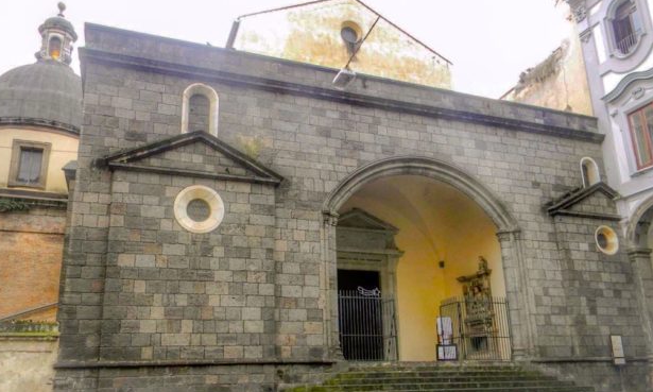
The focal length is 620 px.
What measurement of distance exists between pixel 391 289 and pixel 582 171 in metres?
4.91

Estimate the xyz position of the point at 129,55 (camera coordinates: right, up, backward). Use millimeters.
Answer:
(-3240, 2299, -10186)

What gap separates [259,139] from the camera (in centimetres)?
1082

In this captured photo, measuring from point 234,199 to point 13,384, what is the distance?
4.08 m

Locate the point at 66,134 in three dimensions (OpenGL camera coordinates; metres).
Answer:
(-7.60, 1.80, -18.13)

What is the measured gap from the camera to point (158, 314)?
29.9 feet

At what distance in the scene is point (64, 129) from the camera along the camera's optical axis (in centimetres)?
1812

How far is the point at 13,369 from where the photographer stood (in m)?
8.37

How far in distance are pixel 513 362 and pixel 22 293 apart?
11.6m

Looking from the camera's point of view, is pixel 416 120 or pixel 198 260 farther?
pixel 416 120

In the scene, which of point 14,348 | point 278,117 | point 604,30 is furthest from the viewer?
point 604,30

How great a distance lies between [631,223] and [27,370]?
37.9 ft

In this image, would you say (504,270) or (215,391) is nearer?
(215,391)

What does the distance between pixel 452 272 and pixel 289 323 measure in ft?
20.3

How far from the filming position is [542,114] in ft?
44.4

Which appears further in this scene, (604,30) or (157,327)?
(604,30)

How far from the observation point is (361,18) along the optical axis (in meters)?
17.2

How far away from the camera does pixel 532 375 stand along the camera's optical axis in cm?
1103

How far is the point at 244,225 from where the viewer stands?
1006 centimetres

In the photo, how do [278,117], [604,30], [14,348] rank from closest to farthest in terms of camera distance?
[14,348]
[278,117]
[604,30]

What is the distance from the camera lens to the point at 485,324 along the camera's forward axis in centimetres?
1324

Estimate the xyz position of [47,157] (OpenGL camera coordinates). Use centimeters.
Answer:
(-794, 109, -1765)

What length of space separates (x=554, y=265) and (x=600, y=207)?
75.8 inches
